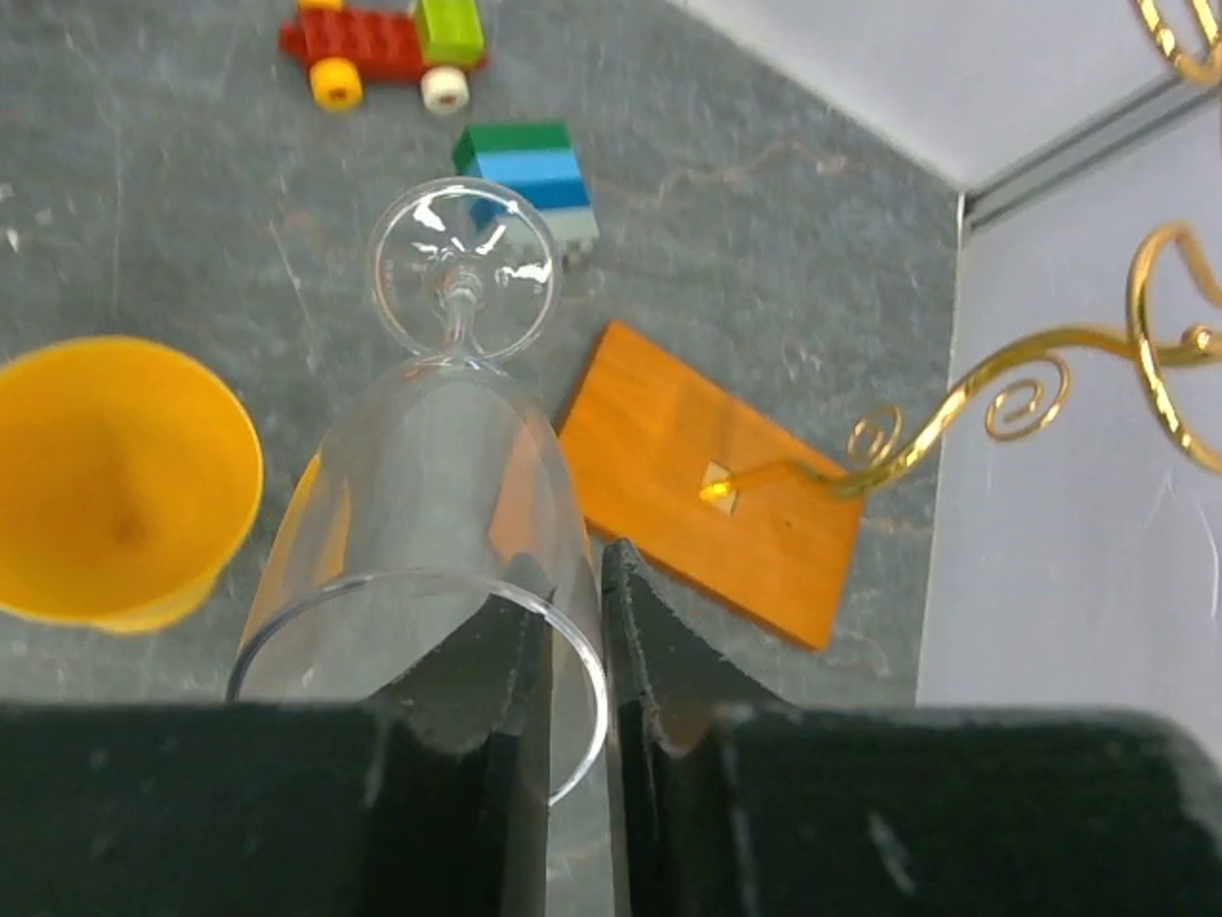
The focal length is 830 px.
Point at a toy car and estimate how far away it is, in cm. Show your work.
Location: (352, 46)
Edges: (294, 57), (485, 57)
Span in pixels = 485 - 294 = 191 px
Physical span ≈ 10.5 cm
Distance = focal length · physical span / span in pixels = 830 · 10.5 / 191 = 45.6 cm
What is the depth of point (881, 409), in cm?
60.6
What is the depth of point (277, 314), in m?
0.429
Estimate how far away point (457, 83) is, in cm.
47.9
